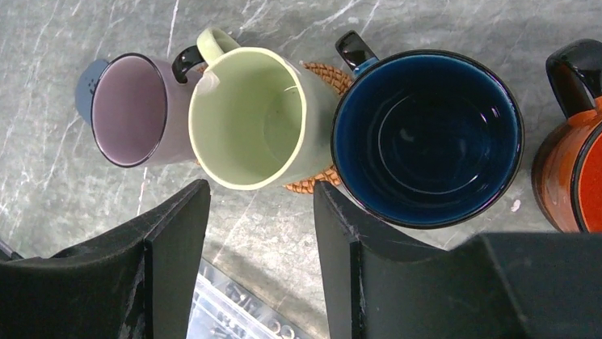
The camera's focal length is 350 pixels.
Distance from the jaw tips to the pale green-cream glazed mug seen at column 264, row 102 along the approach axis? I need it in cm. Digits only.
12.9
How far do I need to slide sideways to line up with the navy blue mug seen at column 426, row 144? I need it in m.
right 0.112
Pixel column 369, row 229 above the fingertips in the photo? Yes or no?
no
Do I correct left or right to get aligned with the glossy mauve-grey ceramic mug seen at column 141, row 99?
left
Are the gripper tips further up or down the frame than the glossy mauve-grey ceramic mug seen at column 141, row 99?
down
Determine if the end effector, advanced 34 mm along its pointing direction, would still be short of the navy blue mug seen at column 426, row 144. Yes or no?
yes
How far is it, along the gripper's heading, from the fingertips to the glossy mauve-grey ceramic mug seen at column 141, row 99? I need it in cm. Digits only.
14.7
